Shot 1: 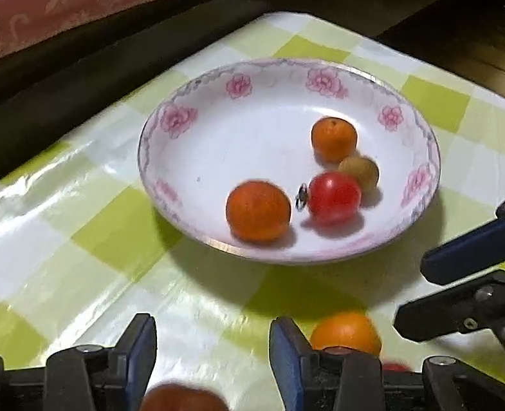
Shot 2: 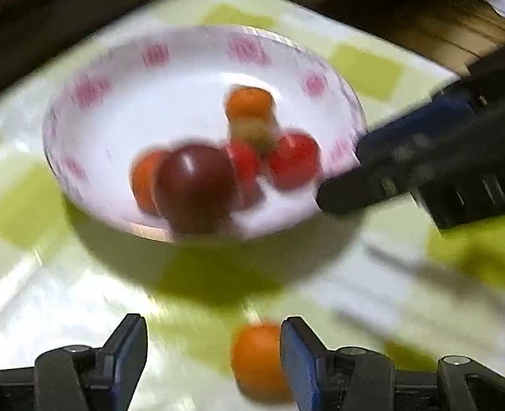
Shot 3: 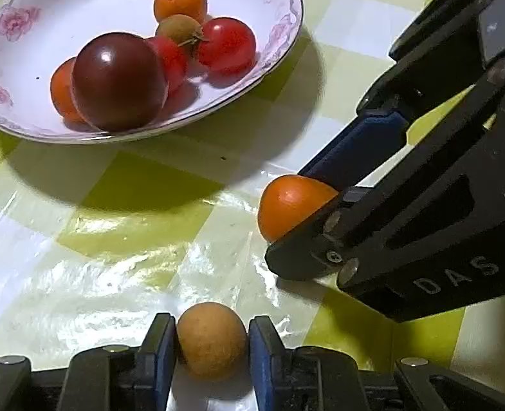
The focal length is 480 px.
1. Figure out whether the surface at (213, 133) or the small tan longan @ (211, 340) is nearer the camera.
The small tan longan @ (211, 340)
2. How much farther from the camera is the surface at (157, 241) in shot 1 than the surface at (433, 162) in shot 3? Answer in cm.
17.2 cm
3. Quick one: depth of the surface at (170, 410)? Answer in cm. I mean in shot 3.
~15.0 cm
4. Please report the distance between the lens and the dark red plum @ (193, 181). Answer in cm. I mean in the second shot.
~19.9 cm
